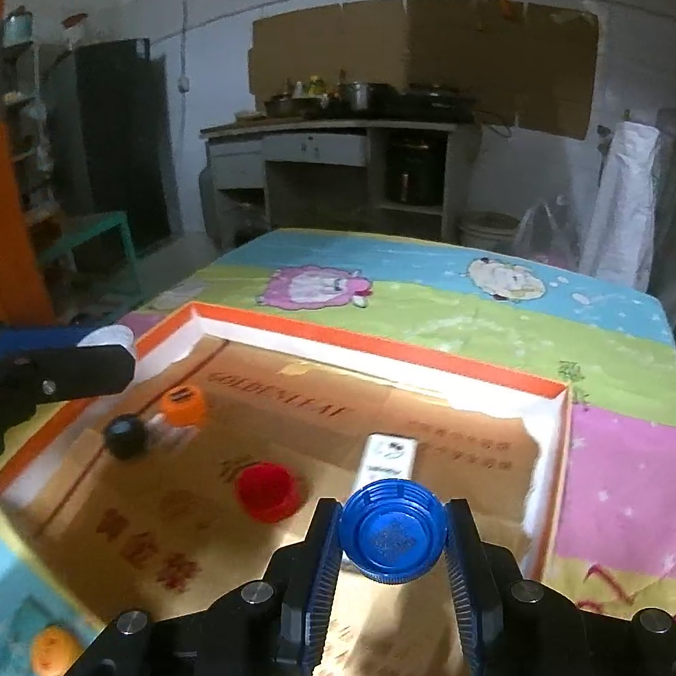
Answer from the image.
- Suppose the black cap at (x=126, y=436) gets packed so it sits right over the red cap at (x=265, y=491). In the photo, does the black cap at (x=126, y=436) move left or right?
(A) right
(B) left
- A
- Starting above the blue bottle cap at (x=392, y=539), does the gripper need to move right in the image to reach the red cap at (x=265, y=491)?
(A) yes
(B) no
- B
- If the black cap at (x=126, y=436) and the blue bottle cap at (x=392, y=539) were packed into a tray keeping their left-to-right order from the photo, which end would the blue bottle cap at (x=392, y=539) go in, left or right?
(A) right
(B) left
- A
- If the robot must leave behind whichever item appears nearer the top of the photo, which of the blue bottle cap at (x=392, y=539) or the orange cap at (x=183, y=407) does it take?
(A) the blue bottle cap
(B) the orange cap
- A
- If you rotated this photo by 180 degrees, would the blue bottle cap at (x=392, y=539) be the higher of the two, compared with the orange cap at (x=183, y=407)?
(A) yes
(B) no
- A
